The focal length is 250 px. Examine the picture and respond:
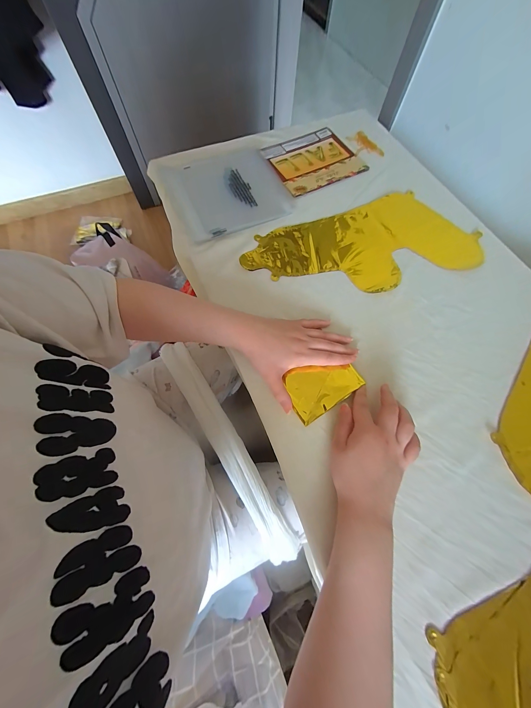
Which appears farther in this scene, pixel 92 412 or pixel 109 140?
pixel 109 140

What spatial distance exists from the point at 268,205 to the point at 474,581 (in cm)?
63.8

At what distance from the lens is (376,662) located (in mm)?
215

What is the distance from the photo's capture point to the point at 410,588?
0.937 feet

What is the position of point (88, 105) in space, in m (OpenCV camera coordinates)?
(-0.827, -1.159, 1.172)

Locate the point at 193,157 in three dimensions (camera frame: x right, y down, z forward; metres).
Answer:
(-0.158, -0.428, 0.548)

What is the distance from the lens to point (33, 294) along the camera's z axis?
0.839 ft

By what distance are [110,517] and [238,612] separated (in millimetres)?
493

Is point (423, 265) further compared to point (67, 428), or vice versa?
point (423, 265)

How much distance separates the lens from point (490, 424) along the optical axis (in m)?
0.352

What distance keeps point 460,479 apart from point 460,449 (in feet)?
0.127

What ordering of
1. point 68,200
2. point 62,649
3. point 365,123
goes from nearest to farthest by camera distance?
point 62,649
point 365,123
point 68,200

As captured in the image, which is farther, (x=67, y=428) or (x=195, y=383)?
(x=195, y=383)

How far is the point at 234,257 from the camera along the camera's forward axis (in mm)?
455

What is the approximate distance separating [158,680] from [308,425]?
258mm

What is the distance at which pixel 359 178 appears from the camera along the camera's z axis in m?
0.552

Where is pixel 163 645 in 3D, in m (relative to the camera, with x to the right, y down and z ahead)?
(-0.083, 0.236, 0.204)

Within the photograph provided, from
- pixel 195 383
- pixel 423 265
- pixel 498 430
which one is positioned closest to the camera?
pixel 498 430

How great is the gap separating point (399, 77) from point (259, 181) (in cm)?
58.7

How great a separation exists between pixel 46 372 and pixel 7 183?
6.112ft

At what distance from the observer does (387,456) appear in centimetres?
29.0

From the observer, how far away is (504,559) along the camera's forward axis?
296 millimetres

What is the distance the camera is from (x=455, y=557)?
29.7 centimetres
